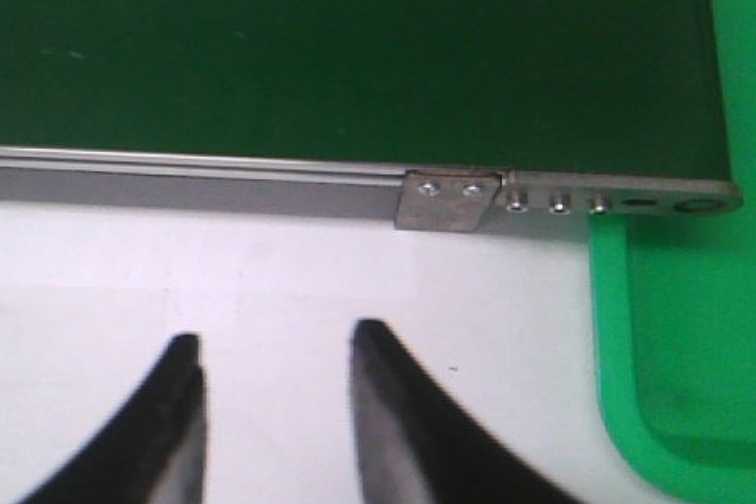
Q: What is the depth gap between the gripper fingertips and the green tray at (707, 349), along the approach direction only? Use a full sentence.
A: Counting only the direction the gripper points, the green tray at (707, 349) is ahead of the jaw tips by 16.3 cm.
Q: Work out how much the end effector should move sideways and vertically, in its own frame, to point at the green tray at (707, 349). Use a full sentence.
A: The sideways and vertical offset from the gripper's axis to the green tray at (707, 349) is 16.7 cm to the right and 10.1 cm down.
